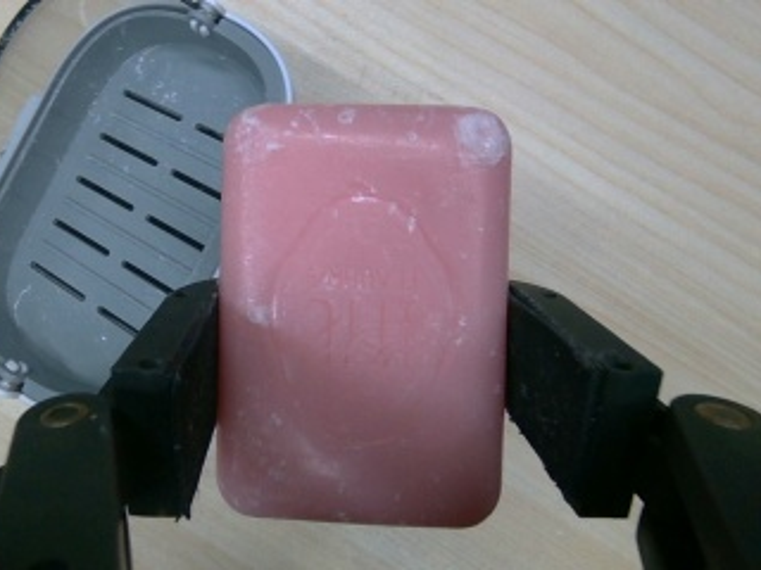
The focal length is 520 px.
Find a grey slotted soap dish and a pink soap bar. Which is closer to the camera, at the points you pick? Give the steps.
Grey slotted soap dish: at (93, 236), depth ≈ 16.9 cm
Pink soap bar: at (362, 281), depth ≈ 8.1 cm
Compare the depths: 8.1 < 16.9
Answer: pink soap bar
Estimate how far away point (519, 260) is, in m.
0.20
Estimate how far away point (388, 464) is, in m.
0.08
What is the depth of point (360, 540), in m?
0.20
